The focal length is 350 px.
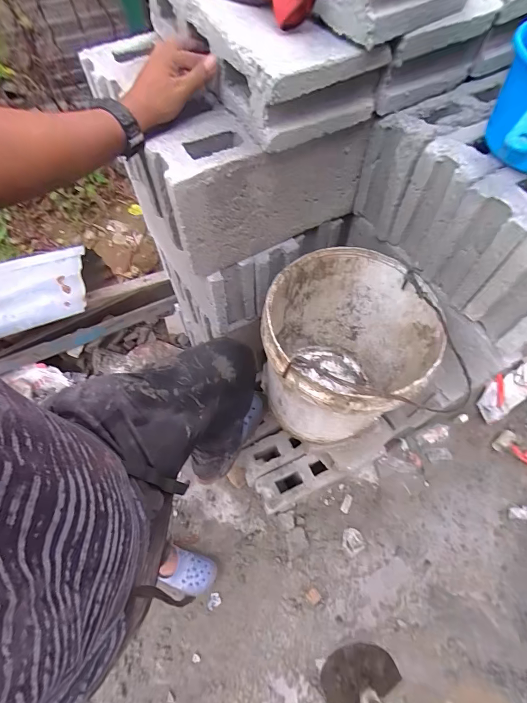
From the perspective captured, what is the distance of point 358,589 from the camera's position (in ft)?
3.94

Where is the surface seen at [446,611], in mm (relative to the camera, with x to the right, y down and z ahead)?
(622, 881, 1166)

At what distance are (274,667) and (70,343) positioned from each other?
1336mm

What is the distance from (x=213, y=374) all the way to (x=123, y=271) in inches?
40.56

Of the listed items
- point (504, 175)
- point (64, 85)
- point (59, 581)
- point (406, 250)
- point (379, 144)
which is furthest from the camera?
point (64, 85)

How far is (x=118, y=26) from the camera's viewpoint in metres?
1.26

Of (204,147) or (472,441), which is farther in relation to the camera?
(472,441)

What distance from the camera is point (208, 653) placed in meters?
1.09

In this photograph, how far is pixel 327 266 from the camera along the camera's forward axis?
2.239 feet

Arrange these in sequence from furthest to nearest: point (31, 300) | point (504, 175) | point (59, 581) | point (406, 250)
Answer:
1. point (31, 300)
2. point (406, 250)
3. point (504, 175)
4. point (59, 581)

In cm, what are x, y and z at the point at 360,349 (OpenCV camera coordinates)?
(24.5, -0.5, 86.9)

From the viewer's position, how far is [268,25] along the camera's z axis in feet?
1.40

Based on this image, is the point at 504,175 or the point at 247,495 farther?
the point at 247,495

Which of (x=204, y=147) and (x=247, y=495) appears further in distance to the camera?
(x=247, y=495)

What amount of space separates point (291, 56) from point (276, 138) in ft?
0.27

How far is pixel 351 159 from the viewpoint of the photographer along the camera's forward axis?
0.58 meters

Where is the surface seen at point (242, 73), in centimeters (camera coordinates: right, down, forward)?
(-2.6, -34.5, 43.1)

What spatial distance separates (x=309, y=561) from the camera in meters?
1.24

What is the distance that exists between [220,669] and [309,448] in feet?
2.73

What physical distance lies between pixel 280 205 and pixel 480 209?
290 mm

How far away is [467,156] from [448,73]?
154mm

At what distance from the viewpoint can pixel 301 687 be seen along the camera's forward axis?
106.2 centimetres

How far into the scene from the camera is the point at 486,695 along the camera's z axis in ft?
3.47
